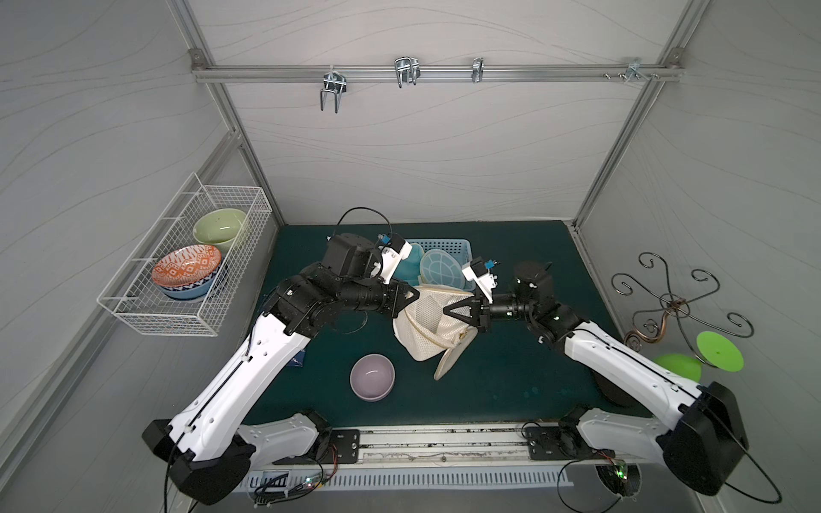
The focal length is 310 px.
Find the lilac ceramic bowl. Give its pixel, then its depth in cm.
(372, 375), 84.8 cm
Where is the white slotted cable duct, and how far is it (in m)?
(385, 478), 0.715 m
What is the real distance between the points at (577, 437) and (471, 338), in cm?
30.2
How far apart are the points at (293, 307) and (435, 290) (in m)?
0.307
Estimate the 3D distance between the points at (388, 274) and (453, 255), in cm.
58.0
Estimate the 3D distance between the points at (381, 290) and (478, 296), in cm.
22.4
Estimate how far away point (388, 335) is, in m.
0.747
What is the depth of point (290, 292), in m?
0.438
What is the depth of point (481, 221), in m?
1.272
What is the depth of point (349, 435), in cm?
75.9
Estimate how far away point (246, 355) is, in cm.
40.5
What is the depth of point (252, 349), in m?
0.408
